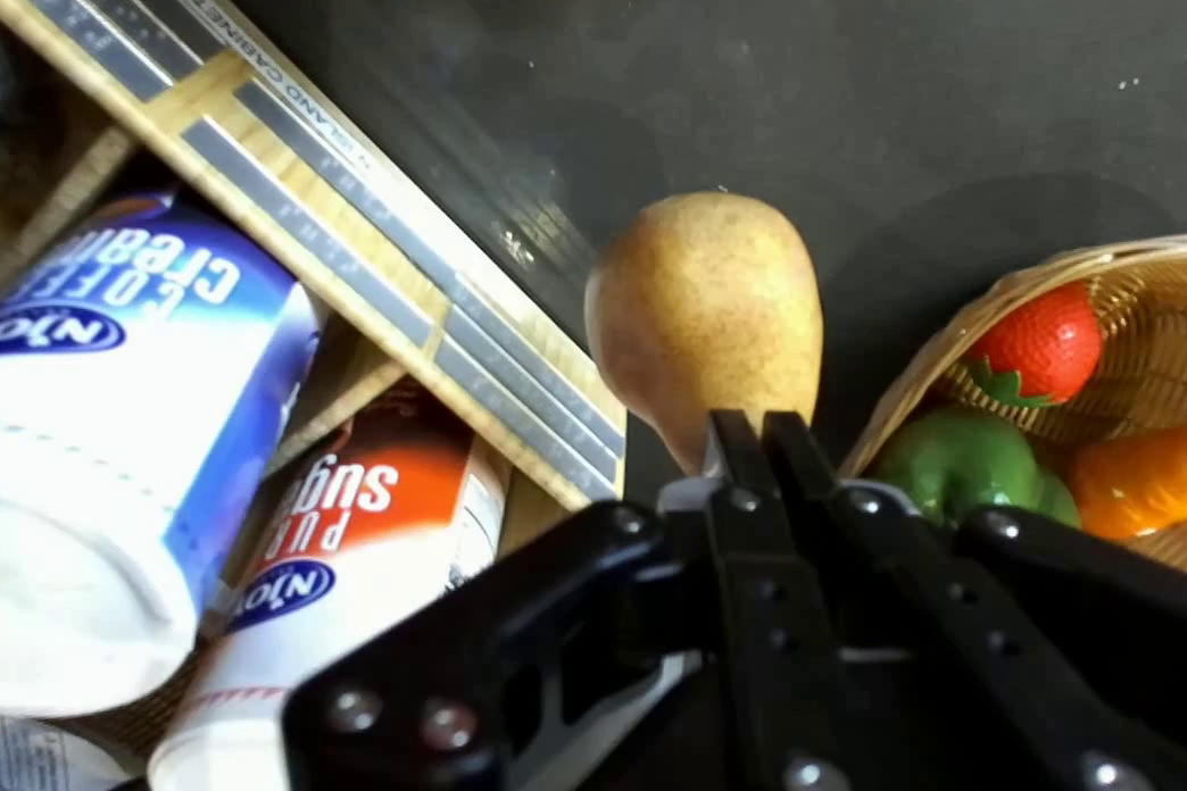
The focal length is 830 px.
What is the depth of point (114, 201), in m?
0.242
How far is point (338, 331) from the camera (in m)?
0.278
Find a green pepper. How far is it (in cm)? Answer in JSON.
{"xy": [955, 459], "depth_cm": 31.7}
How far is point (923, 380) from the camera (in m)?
0.314
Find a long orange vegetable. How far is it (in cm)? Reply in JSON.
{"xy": [1152, 476], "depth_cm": 32.4}
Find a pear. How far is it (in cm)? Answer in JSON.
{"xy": [703, 304], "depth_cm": 18.5}
